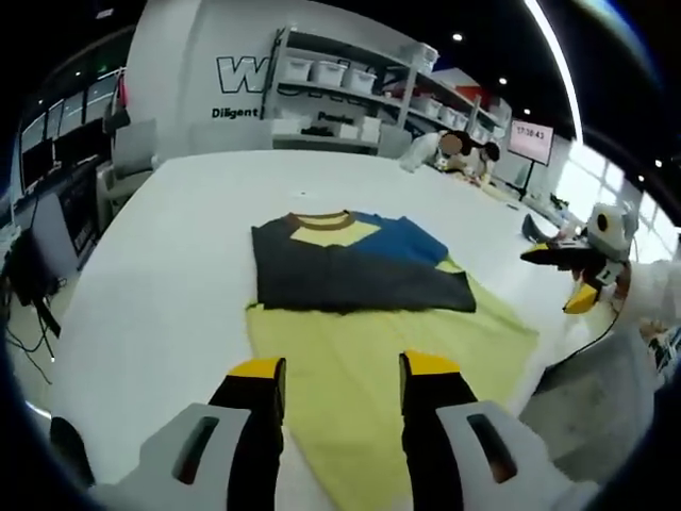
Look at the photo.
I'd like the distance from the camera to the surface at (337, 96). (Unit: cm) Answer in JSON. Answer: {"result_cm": 229.1}
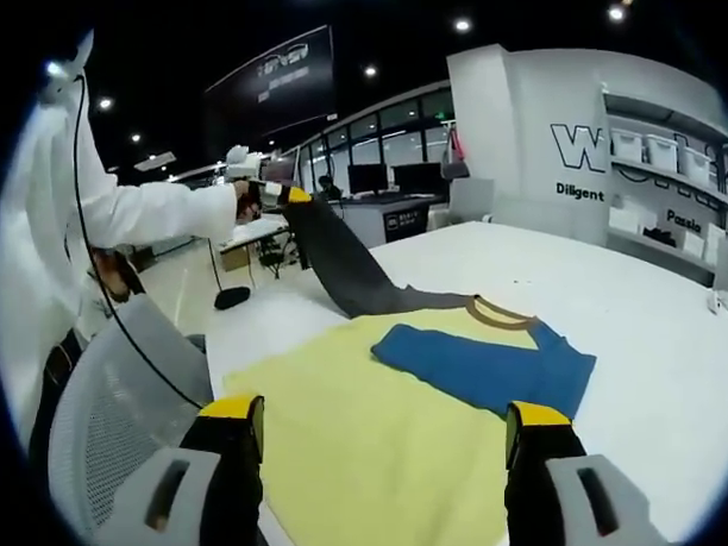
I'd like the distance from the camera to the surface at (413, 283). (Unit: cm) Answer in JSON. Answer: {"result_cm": 53.6}
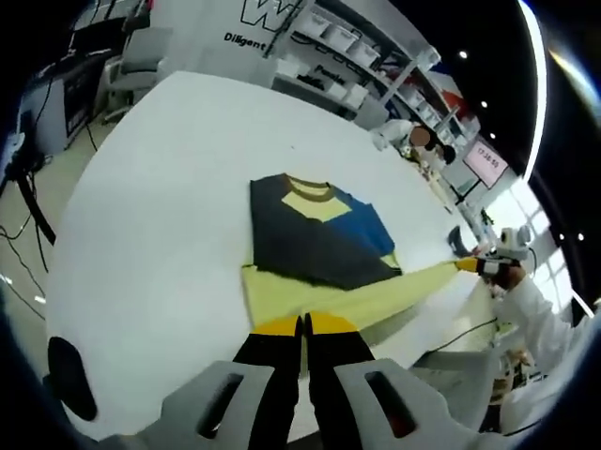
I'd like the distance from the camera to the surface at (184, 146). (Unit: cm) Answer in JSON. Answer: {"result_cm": 25.5}
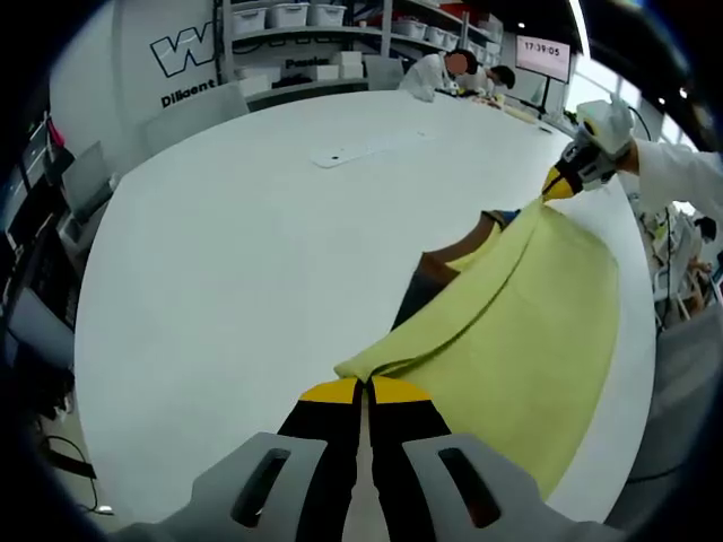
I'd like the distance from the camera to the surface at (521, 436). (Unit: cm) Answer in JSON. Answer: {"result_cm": 10.4}
